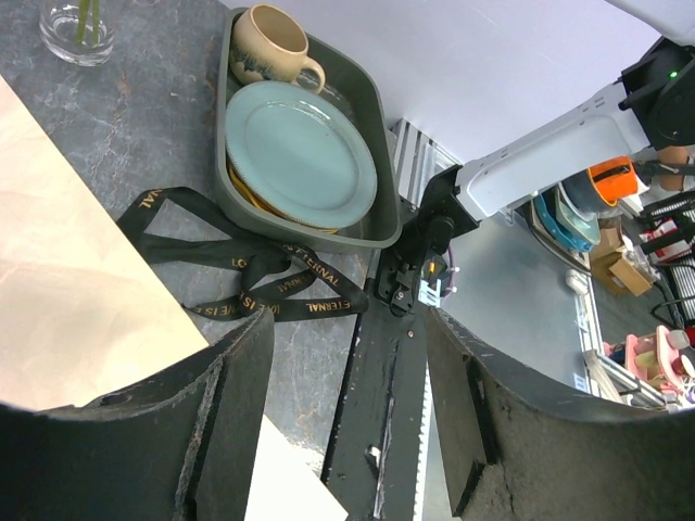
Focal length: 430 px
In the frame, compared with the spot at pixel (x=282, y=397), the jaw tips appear higher.
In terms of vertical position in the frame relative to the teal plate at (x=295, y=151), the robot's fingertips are further down.
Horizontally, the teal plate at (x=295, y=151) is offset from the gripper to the left.
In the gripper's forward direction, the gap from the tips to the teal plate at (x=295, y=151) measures 38.7 centimeters.
